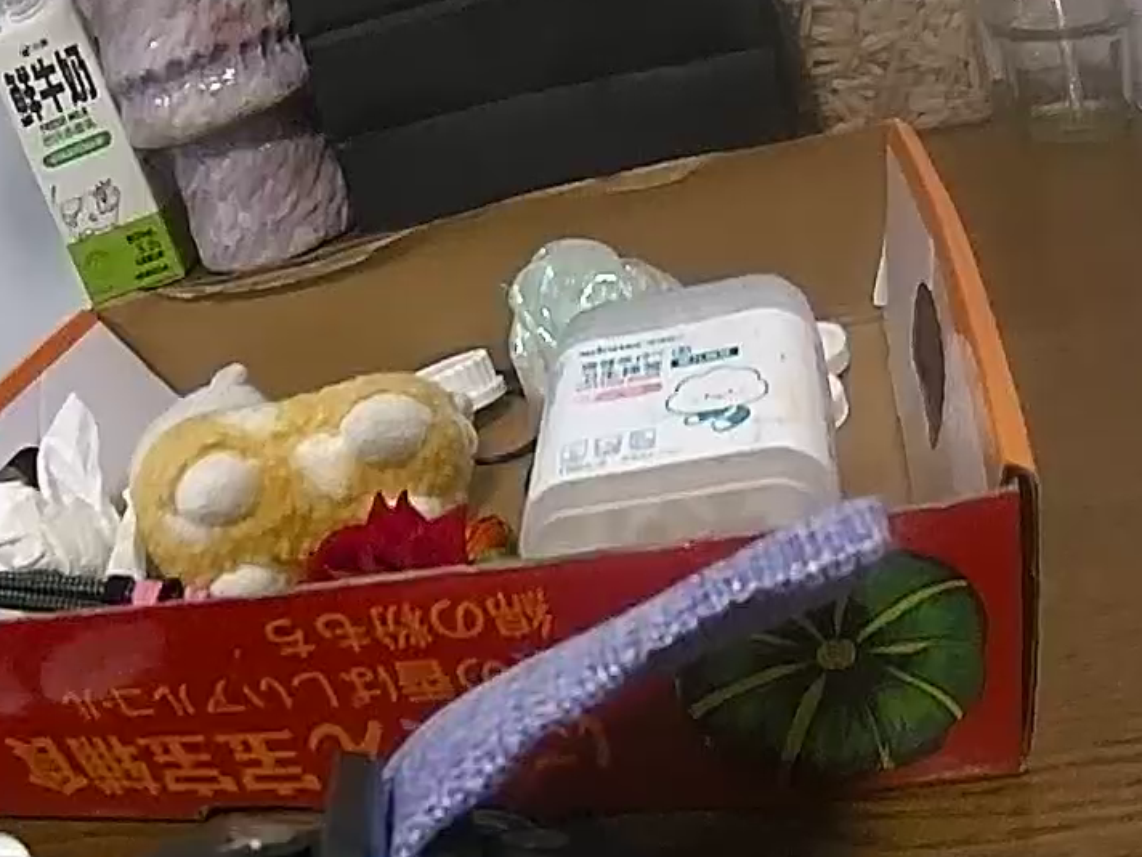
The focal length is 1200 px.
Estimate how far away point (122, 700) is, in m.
0.27
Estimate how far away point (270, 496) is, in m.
0.34
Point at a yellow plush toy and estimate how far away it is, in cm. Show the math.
Location: (242, 488)
Edge pixels: (139, 533), (443, 390)
Apparent span = √((443 - 139)² + (533 - 390)²) = 336 px
True span ≈ 9.9 cm
Depth = focal length × true span / apparent span = 1200 × 9.9 / 336 = 35.4 cm
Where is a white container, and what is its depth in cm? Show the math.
Location: (688, 422)
Edge pixels: (541, 430), (828, 395)
Apparent span = √((828 - 541)² + (430 - 395)²) = 289 px
True span ≈ 6.1 cm
Depth = focal length × true span / apparent span = 1200 × 6.1 / 289 = 25.3 cm
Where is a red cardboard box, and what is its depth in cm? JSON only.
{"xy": [190, 705], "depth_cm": 26.0}
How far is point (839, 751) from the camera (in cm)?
21.9
